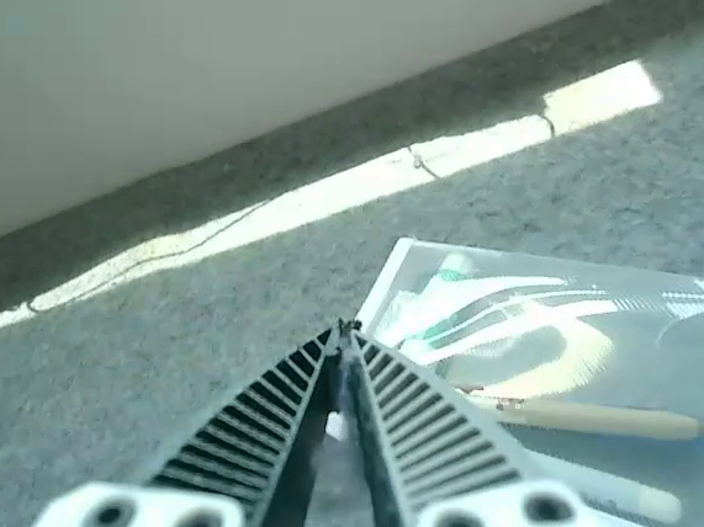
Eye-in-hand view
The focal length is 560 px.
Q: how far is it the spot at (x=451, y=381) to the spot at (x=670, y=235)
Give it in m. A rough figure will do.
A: ~0.14 m.
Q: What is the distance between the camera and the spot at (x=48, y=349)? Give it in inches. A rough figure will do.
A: ~15 in.
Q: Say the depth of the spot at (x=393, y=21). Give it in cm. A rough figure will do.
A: ~47 cm.
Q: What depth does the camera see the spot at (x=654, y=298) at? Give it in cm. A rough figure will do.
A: ~28 cm.
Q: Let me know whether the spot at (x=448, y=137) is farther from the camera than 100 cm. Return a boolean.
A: False
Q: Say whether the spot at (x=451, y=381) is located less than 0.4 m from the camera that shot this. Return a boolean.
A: True
